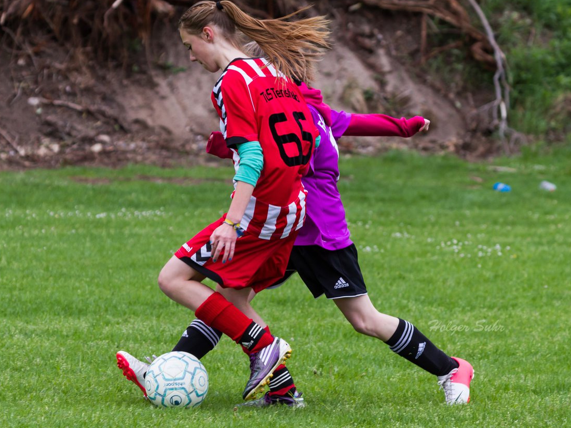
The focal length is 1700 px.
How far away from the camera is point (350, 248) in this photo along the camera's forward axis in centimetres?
885

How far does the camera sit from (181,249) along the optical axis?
327 inches

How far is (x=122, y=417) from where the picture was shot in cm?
799

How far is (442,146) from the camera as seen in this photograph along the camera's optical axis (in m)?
37.0

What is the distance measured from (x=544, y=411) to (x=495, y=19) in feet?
113

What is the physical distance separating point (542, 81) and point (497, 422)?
1302 inches

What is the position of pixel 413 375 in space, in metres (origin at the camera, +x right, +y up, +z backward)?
(0.79, -1.00, -10.46)

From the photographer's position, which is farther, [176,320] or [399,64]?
[399,64]

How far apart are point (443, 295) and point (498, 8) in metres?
29.7

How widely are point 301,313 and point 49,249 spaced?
4.68m

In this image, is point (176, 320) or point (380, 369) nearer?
point (380, 369)

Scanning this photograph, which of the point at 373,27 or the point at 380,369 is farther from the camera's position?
the point at 373,27

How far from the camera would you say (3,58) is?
34303 mm

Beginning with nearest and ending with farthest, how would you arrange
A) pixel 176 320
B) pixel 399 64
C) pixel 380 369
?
pixel 380 369 < pixel 176 320 < pixel 399 64

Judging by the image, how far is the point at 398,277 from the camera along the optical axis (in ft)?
52.7

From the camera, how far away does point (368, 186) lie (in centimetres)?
2836

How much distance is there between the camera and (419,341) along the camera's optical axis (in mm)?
9017

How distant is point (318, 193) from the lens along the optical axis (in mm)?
8757

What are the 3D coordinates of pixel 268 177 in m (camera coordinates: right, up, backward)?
(-0.08, 0.17, -8.07)

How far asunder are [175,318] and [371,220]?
10.1 metres

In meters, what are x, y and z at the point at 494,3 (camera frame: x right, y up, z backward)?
(5.28, 5.31, -42.74)

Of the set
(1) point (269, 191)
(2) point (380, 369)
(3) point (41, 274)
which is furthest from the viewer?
(3) point (41, 274)

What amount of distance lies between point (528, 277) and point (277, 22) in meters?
8.01
